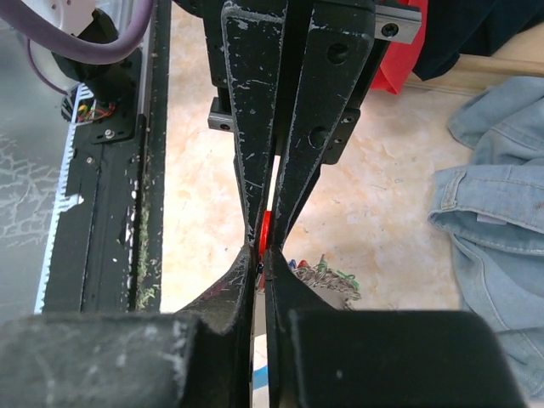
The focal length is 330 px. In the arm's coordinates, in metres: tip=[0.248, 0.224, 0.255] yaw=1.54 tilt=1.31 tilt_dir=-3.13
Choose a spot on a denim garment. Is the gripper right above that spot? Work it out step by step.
Denim garment: at (497, 242)
Going straight down, the gripper lands at: (296, 316)
Error right in the picture ≈ 0.208 m
Error up in the picture ≈ 0.063 m
Picture right, in the arm's axes = (cos(yaw), sin(yaw)) = (cos(1.54), sin(1.54)) = (0.031, 1.000)
Picture up, in the arm's axes = (-sin(yaw), cos(yaw)) = (-1.000, 0.031)
Move = error right × picture right + error up × picture up = 0.208 × (0.031, 1.000) + 0.063 × (-1.000, 0.031) = (-0.057, 0.210) m
Target = tip + move = (0.248, 0.224) + (-0.057, 0.210) = (0.191, 0.434) m
Distance to move = √((-0.057)² + 0.210²) = 0.218 m
Lined up (within 0.02 m)? 0.218 ≥ 0.02, so no
